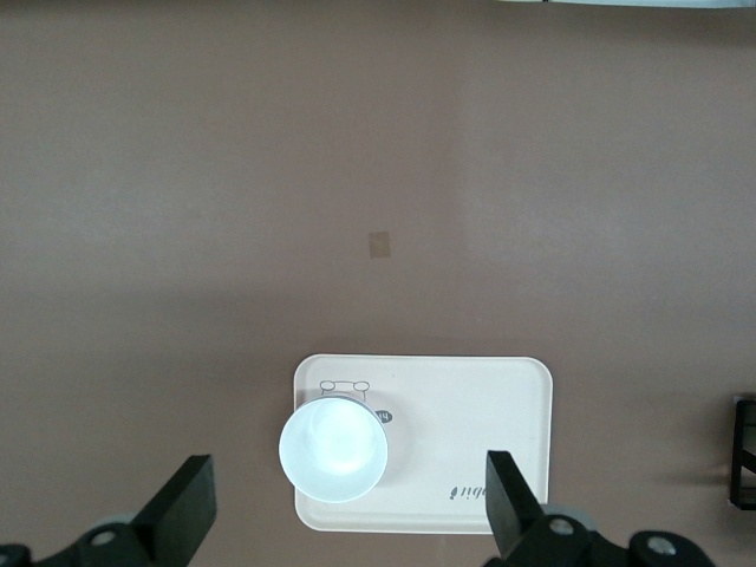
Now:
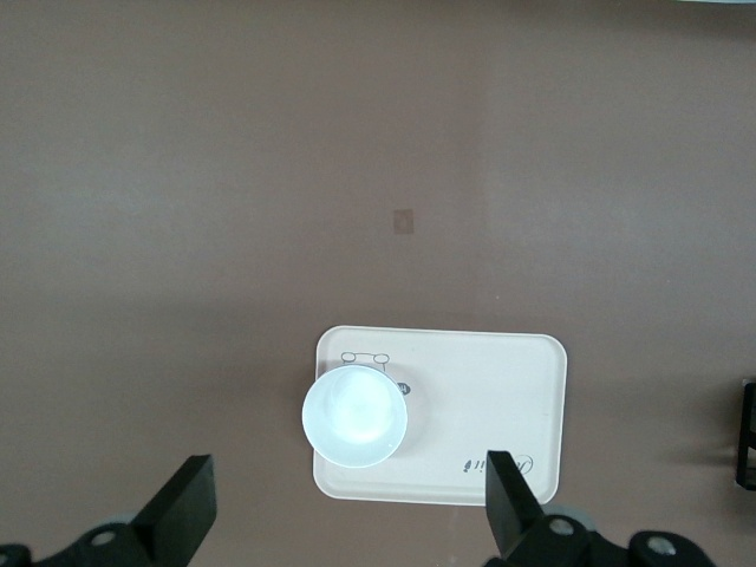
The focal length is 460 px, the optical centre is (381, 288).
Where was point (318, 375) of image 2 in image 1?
[296, 405]
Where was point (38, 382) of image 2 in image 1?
[6, 421]
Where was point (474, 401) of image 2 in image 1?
[458, 426]
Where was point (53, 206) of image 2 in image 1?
[15, 238]
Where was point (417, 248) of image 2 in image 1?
[394, 272]
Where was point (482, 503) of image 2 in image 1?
[470, 530]
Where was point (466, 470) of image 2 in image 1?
[452, 497]
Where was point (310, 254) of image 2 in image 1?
[283, 281]
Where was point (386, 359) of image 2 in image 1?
[367, 387]
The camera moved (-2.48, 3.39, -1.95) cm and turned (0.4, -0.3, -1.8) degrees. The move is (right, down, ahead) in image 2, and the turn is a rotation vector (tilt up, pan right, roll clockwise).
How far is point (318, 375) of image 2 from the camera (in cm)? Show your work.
Match in image 1: (296, 405)
Lens distortion: small
With the camera's turn undone = (296, 405) rotated by (-0.4, 0.3, 1.8) degrees = (295, 406)
Shift in y = 406 - 375 = 31 px
Pixels from centre = 406 - 288 = 118 px
Depth = (focal length * move down - pixels from centre * move ahead) / shift = (460 * 3.39 - 118 * (-1.95)) / 31 = (1559.4 - (-230.1)) / 31 = 1789.5 / 31 = 57.7 cm
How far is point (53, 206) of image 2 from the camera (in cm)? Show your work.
Match in image 1: (15, 238)
Lens distortion: small
With the camera's turn undone = (15, 238) rotated by (-0.4, 0.3, 1.8) degrees = (21, 230)
Shift in x = 21 - 53 = -32 px
Pixels from centre = 21 - 381 = -360 px
Depth = (focal length * move right - pixels from centre * move ahead) / shift = (460 * (-2.48) - (-360) * (-1.95)) / (-32) = (-1140.8 - 702) / (-32) = -1842.8 / (-32) = 57.6 cm
